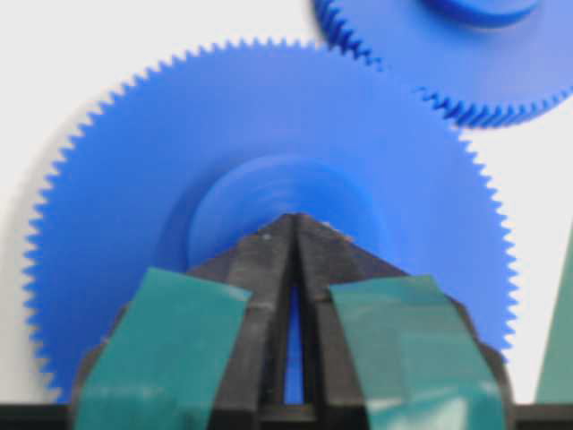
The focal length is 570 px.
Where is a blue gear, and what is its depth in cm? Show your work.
Position in the image: (235, 138)
Endpoints: (31, 237), (486, 183)
Span in the image = √((486 - 31)² + (237 - 183)²) = 458 px
True span ≈ 13.1 cm
Depth = focal length × true span / span in the image = 570 × 13.1 / 458 = 16.3 cm
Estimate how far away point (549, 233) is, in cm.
17.8
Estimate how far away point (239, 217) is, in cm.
15.8
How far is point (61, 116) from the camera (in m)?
0.16
